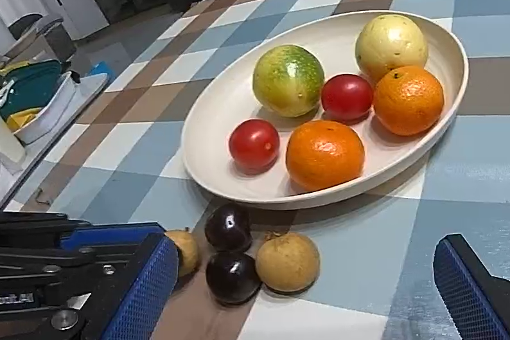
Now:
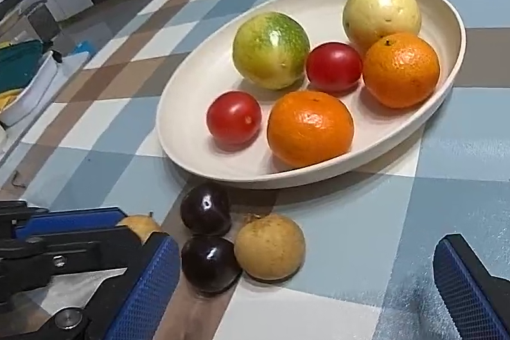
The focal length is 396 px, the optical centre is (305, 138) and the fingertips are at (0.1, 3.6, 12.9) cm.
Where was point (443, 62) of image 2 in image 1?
[447, 91]
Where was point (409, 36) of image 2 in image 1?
[416, 69]
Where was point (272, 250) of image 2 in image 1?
[290, 265]
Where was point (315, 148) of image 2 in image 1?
[329, 173]
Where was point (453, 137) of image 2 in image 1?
[456, 162]
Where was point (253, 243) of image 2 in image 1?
[273, 258]
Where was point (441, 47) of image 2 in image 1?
[446, 77]
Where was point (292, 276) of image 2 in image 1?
[308, 288]
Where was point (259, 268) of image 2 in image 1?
[278, 282]
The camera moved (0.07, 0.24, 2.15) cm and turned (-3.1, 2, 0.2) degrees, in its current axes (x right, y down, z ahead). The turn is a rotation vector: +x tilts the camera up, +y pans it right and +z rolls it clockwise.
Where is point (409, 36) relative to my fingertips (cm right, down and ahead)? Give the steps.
In image 1: (416, 69)
Lens distortion: too large to triangulate
Depth ~ 23.3 cm
Right of the camera ~ 6.4 cm
Down from the camera ~ -6.3 cm
Offset = (right, down, depth) - fingertips = (6.4, -6.3, 23.3) - (0.1, 3.6, 12.9) = (6.3, -9.9, 10.4) cm
Between the fingers? no
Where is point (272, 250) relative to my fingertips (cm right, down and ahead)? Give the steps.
In image 1: (290, 265)
Lens distortion: small
With the camera's turn undone = (290, 265) rotated by (3.1, -2, -0.2) degrees = (277, 242)
Parallax in y = 242 - 250 = -8 px, too small to triangulate
Depth ~ 17.7 cm
Right of the camera ~ -1.5 cm
Down from the camera ~ 5.2 cm
Offset = (right, down, depth) - fingertips = (-1.5, 5.2, 17.7) - (0.1, 3.6, 12.9) = (-1.6, 1.6, 4.8) cm
Between the fingers? no
